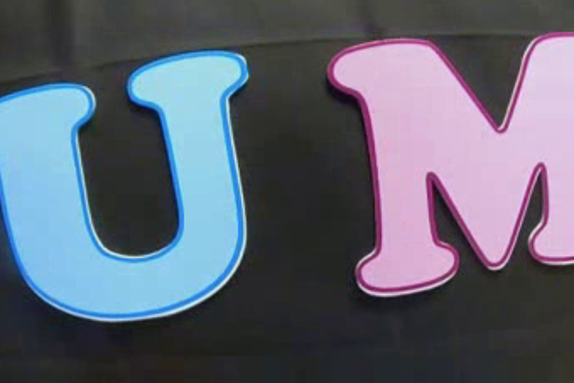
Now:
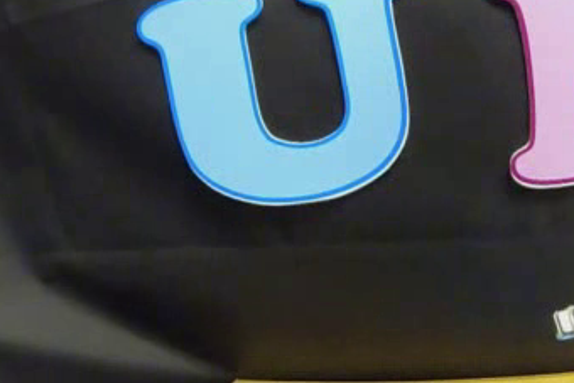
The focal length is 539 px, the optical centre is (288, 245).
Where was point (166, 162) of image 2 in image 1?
[4, 273]
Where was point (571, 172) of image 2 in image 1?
[421, 277]
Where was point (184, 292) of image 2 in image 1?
out of view
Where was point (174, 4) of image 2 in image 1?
[8, 103]
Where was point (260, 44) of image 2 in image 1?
[93, 149]
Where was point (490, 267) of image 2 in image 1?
[341, 371]
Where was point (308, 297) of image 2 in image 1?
out of view
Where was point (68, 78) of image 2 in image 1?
out of view
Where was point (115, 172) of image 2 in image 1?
out of view
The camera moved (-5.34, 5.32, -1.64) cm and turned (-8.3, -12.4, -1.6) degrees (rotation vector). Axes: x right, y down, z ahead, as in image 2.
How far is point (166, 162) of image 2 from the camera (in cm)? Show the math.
Same point in image 1: (4, 273)
Lens distortion: too large to triangulate
Depth ≈ 64.0 cm
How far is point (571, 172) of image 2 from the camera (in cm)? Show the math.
Same point in image 1: (421, 277)
Lens distortion: too large to triangulate
Depth ≈ 55.0 cm
